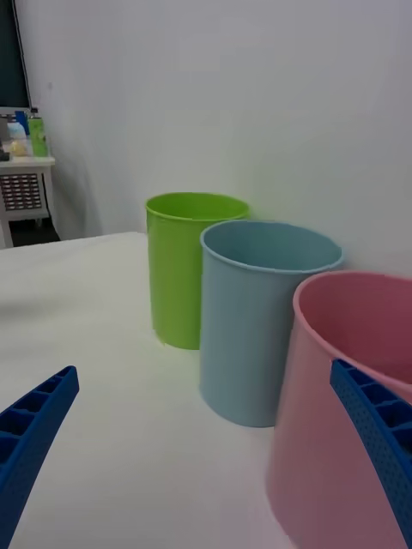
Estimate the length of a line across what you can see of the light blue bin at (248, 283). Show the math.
Real span ≈ 26.3 cm
Opposite edges: (270, 426), (271, 222)
Span in pixels = sqrt((271 - 270)^2 + (426 - 222)^2) = 204 px
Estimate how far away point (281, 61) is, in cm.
45.2
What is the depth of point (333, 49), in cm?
38.3
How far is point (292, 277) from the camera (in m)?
0.32
